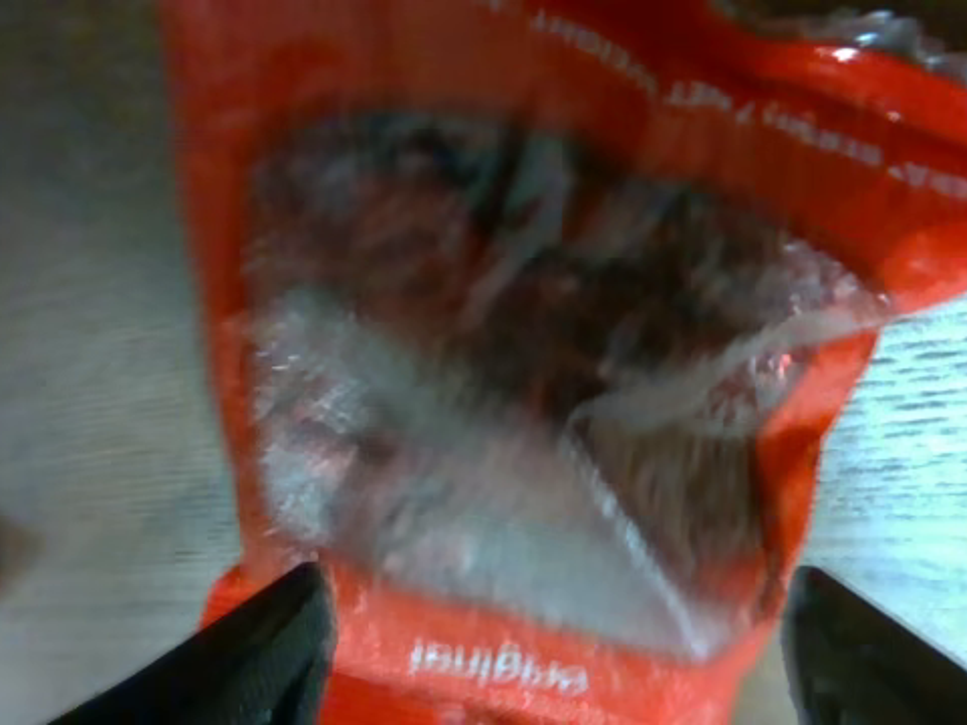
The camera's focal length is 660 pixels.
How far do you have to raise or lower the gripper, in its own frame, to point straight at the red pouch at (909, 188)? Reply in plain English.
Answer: I'd say 5.5 centimeters up.
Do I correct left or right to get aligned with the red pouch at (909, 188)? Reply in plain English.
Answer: It's right for the red pouch at (909, 188).
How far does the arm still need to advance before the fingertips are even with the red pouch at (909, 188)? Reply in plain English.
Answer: Close to 2.1 centimeters.
